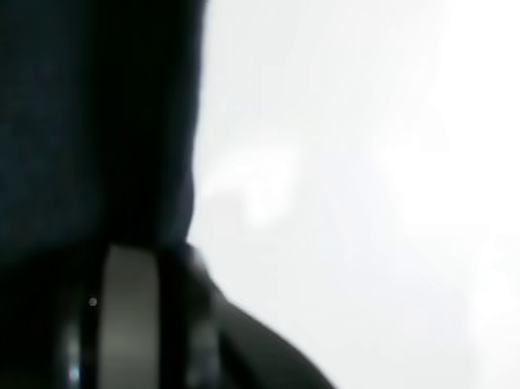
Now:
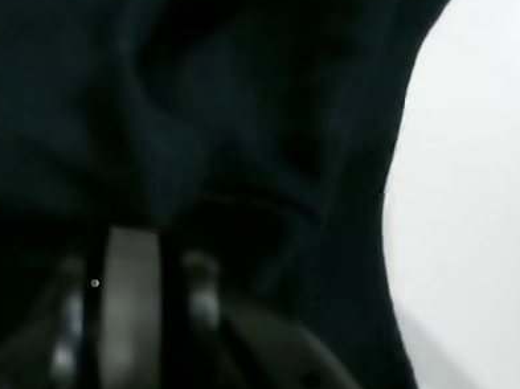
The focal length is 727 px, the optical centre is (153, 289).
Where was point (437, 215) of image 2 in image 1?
out of view
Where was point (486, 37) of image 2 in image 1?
out of view
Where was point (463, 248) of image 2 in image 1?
out of view
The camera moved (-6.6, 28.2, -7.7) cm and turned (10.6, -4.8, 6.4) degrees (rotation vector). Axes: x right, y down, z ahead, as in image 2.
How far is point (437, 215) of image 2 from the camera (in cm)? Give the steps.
Match in image 1: out of view, so can't triangulate
Depth by eye: about 16.1 cm
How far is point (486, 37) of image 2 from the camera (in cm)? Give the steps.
Match in image 1: out of view, so can't triangulate
Depth by eye: about 16.5 cm
